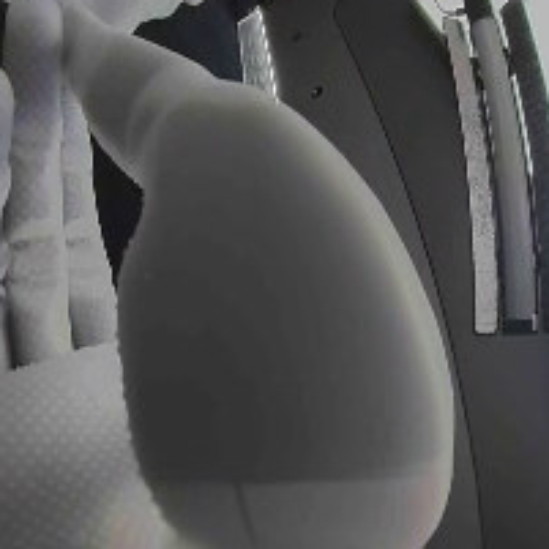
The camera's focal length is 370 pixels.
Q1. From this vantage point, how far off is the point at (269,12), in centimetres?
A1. 233.3 centimetres

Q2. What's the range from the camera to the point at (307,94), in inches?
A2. 75.7 inches

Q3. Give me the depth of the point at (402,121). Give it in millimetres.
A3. 1643 millimetres

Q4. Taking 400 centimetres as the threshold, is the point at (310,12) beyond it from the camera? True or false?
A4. false

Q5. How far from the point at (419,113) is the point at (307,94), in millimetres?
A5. 608 millimetres

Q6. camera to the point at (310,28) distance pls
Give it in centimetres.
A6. 211.3 centimetres

